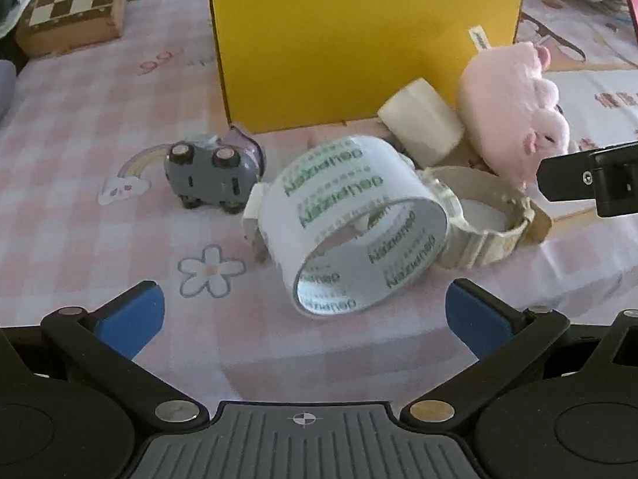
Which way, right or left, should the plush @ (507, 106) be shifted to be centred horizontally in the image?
Left

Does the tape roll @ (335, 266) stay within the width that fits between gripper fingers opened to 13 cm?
Yes

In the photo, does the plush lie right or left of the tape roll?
Right

